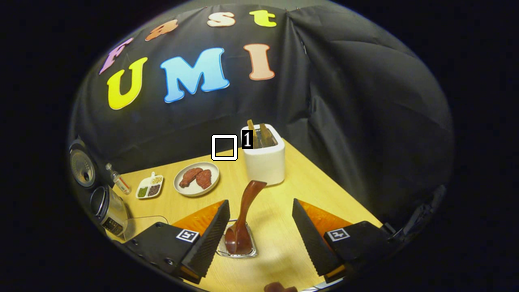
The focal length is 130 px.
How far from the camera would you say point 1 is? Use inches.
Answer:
Its depth is about 29.3 inches.
